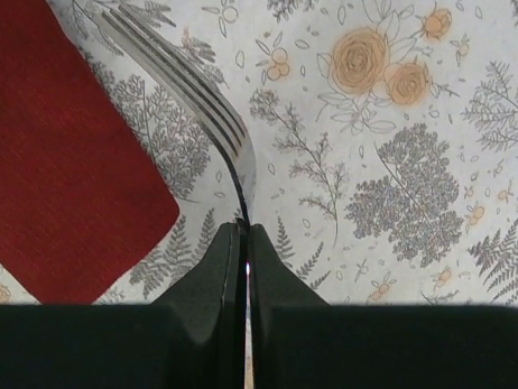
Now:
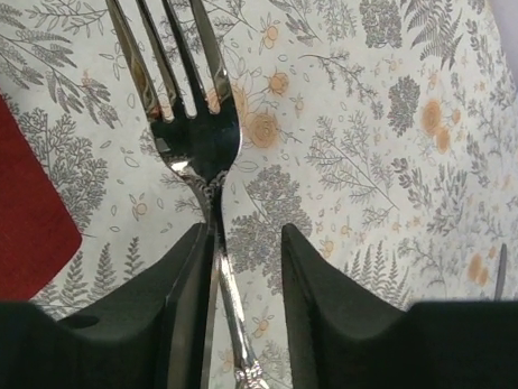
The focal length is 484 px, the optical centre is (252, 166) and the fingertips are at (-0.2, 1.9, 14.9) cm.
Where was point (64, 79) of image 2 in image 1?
[162, 40]
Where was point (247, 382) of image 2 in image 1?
out of view
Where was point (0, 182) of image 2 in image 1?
[92, 162]
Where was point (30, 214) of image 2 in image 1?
[123, 193]
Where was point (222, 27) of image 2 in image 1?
out of view
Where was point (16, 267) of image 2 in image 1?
[109, 245]
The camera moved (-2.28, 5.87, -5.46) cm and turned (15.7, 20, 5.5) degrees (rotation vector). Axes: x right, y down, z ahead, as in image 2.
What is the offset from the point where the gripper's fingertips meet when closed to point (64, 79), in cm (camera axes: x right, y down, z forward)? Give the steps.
In image 1: (162, 40)
Lens distortion: small
Corrected for the turn = (162, 40) rotated by (-15.7, -20, -5.5) degrees = (-35, 188)
Disparity in y = 188 - 79 = 109 px
Pixels from centre = 188 - 166 = 22 px
Depth = (focal length · move down - pixels from centre · move ahead) / disparity = (484 · 5.87 - 22 · (-5.46)) / 109 = (2841.08 - (-120.12)) / 109 = 2961.2 / 109 = 27.2 cm
Right of the camera = (x - centre x) · depth / focal length = (64 - 252) · 27.2 / 484 = -10.6 cm
Down from the camera = (y - centre y) · depth / focal length = (79 - 166) · 27.2 / 484 = -4.9 cm
From the fingertips = (right, down, depth) - fingertips = (-10.6, -4.9, 27.2) - (-0.2, 1.9, 14.9) = (-10.4, -6.8, 12.3) cm
Between the fingers? no
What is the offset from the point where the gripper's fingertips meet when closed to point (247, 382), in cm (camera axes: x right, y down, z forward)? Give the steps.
In image 1: out of view, so can't triangulate
Depth ≈ 18.0 cm
Right of the camera = (x - centre x) · depth / focal length = (247 - 252) · 18.0 / 484 = -0.2 cm
Down from the camera = (y - centre y) · depth / focal length = (382 - 166) · 18.0 / 484 = 8.0 cm
From the fingertips = (right, down, depth) - fingertips = (-0.2, 8.0, 18.0) - (-0.2, 1.9, 14.9) = (0.0, 6.1, 3.1) cm
Between the fingers? no
